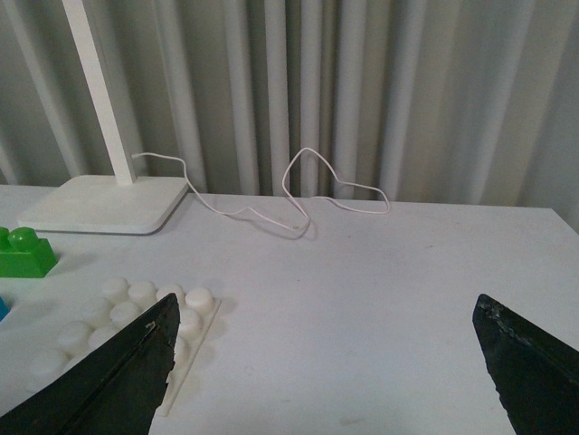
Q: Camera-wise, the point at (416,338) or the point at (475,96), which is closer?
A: point at (416,338)
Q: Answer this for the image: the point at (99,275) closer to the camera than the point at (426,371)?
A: No.
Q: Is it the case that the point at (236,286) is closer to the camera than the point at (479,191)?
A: Yes.
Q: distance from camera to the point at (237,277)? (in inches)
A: 16.6
